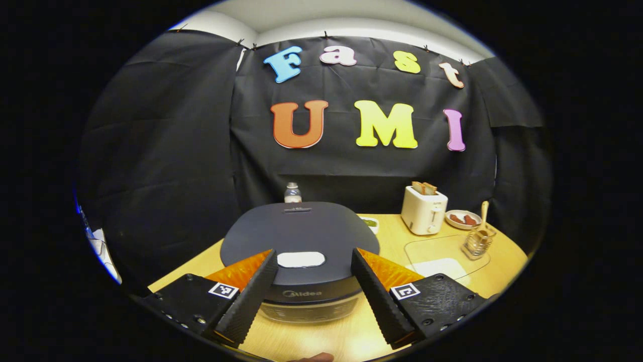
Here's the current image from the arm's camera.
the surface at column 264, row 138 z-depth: 0.79 meters
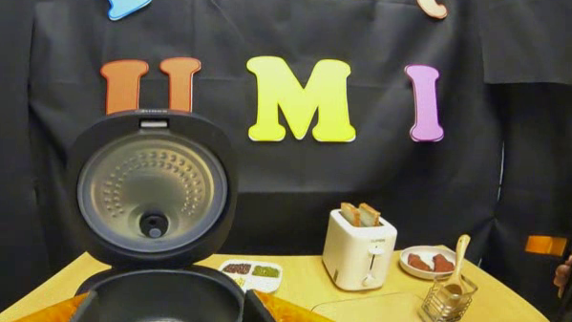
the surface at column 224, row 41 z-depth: 0.87 meters
